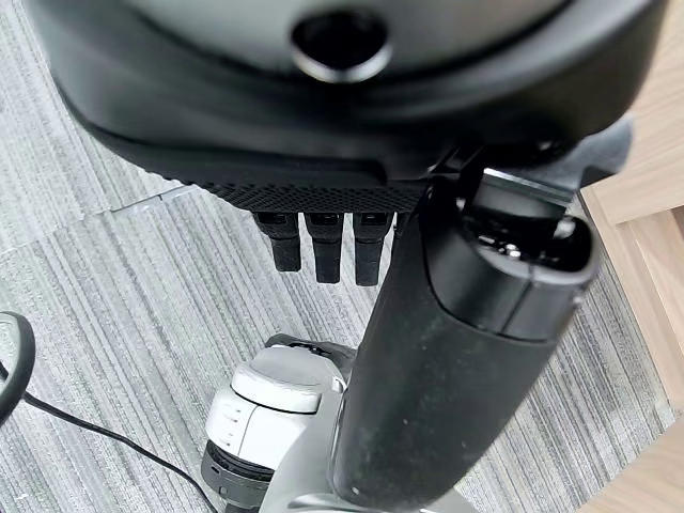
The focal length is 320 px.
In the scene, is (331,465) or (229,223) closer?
(331,465)

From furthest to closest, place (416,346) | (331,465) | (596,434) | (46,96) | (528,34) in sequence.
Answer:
(596,434), (46,96), (331,465), (416,346), (528,34)

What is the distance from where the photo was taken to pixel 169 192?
0.547m

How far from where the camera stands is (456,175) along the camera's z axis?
0.203 ft

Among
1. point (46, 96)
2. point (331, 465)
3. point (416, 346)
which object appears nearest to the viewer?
point (416, 346)

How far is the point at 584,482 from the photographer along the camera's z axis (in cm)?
64.9

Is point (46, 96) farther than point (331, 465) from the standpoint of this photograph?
Yes

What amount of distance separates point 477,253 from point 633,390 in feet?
2.894

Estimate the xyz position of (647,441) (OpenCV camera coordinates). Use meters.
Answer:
(0.567, 0.339, 0.627)

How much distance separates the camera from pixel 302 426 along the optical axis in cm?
23.7

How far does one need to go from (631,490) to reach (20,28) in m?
1.305

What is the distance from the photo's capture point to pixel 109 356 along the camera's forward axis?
521 mm

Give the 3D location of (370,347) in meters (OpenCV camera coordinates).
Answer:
(0.003, 0.019, 0.077)

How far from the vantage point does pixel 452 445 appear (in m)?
0.071

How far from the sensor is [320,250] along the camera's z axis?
6.44 inches

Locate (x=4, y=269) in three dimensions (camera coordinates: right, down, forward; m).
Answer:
(-0.553, 0.002, 0.500)

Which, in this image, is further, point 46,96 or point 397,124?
point 46,96

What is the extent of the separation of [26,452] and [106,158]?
48.1 centimetres

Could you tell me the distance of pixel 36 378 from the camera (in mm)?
502

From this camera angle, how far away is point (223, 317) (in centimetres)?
55.3

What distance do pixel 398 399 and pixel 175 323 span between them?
56.7 centimetres

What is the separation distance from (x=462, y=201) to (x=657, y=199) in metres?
0.743
